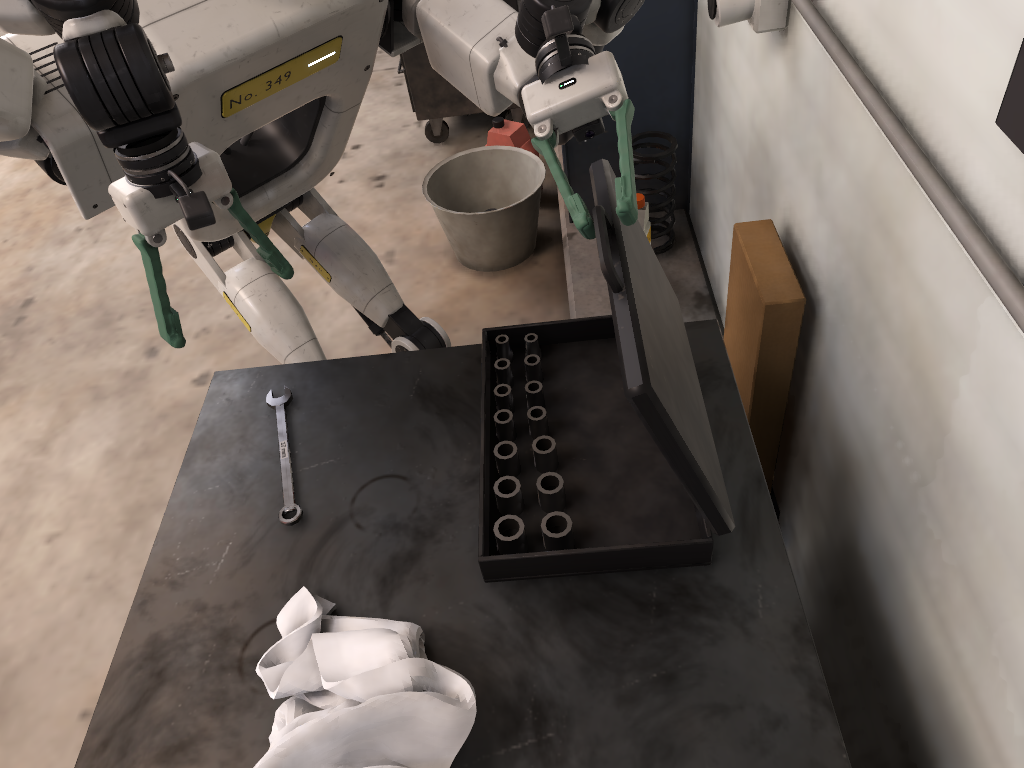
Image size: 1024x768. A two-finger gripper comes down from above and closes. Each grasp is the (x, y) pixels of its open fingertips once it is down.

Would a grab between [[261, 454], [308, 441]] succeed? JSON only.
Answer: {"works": true}

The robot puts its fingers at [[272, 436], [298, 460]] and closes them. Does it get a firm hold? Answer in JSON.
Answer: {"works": false, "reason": "slips"}

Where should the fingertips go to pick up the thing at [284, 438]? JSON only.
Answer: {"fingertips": [[266, 455], [303, 445]]}

